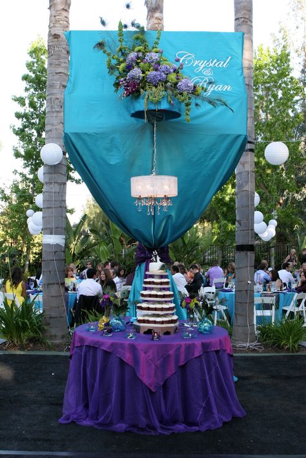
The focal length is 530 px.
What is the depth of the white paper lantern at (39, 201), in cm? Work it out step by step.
Opposite edges: (40, 193), (40, 208)
Real size ≈ 33.4 cm
Apparent size = 208 - 193 = 15 px
Distance = focal length · real size / apparent size = 530 · 33.4 / 15 = 1180.1 cm
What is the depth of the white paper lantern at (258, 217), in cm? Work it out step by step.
Opposite edges: (257, 210), (257, 224)
Real size ≈ 31.8 cm
Apparent size = 224 - 210 = 14 px
Distance = focal length · real size / apparent size = 530 · 31.8 / 14 = 1203.9 cm
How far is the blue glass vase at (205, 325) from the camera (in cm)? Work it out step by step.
Opposite edges: (205, 316), (205, 334)
Real size ≈ 16.9 cm
Apparent size = 334 - 316 = 18 px
Distance = focal length · real size / apparent size = 530 · 16.9 / 18 = 497.6 cm
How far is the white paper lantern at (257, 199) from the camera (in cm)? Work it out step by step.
Opposite edges: (256, 192), (255, 207)
Real size ≈ 33.8 cm
Apparent size = √((256 - 255)² + (207 - 192)²) = 15 px
Distance = focal length · real size / apparent size = 530 · 33.8 / 15 = 1194.3 cm
